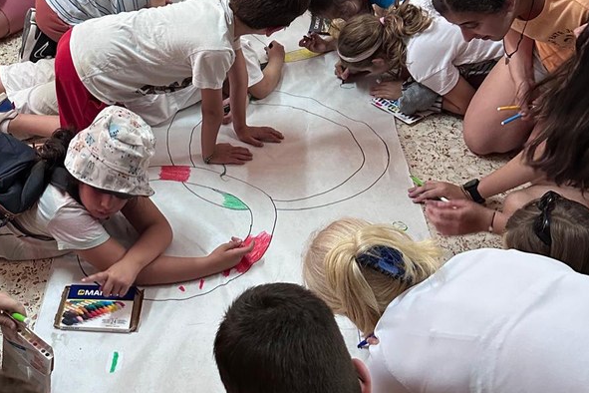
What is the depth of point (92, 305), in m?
1.654
